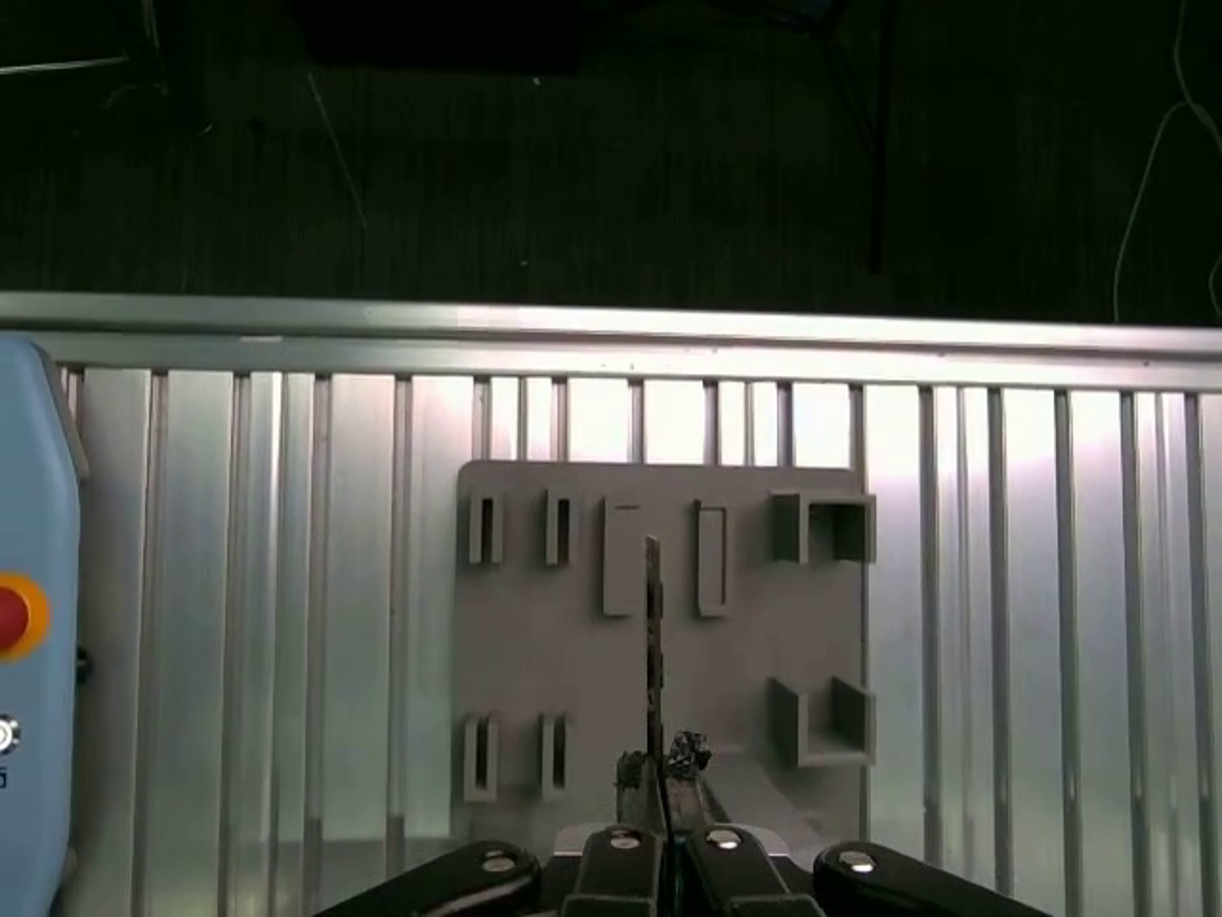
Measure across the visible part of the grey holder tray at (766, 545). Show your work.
Actual size ≈ 20.8 cm
Edge pixels: (456, 654), (862, 663)
Size in the image = √((862 − 456)² + (663 − 654)²) = 406 px
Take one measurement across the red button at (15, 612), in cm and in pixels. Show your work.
Actual size ≈ 2.2 cm
Edge pixels: (15, 593), (15, 646)
Size in the image = 646 − 593 = 53 px
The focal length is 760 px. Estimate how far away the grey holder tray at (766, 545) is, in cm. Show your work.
Distance from the camera = focal length × actual size / size in the image = 760 × 20.8 / 406 = 38.9 cm
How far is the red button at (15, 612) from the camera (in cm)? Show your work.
Distance from the camera = focal length × actual size / size in the image = 760 × 2.2 / 53 = 31.5 cm
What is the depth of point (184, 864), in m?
0.36
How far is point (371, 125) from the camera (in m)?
1.18
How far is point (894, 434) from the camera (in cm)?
40.5
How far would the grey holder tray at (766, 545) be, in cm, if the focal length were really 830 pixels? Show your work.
Distance from the camera = focal length × actual size / size in the image = 830 × 20.8 / 406 = 42.5 cm
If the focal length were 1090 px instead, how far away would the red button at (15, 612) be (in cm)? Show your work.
Distance from the camera = focal length × actual size / size in the image = 1090 × 2.2 / 53 = 45.2 cm
